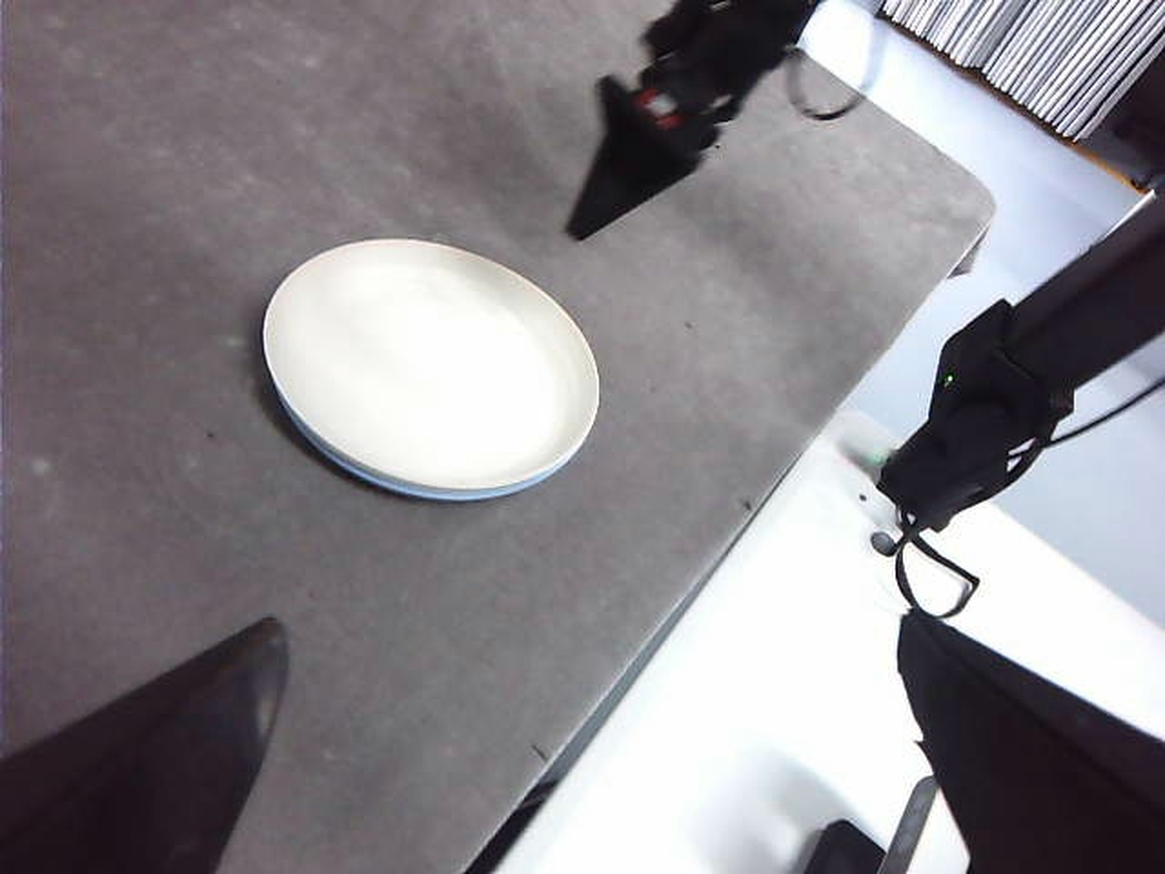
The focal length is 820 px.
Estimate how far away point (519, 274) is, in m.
0.624
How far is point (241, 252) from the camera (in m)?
0.547
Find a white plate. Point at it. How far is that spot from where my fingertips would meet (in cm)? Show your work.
Where the fingertips would meet: pixel (602, 636), depth: about 12.3 cm
White plate: pixel (430, 363), depth: about 53.4 cm
Ahead = object depth - fingertip depth = 53.4 - 12.3 = 41.1 cm
Right of the fingertips: about -10.8 cm
Down from the fingertips: about -7.8 cm
Distance = sqrt(ahead^2 + right^2 + down^2) = sqrt(41.1^2 + (-10.8)^2 + (-7.8)^2) = 43.2 cm
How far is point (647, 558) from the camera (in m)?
0.512
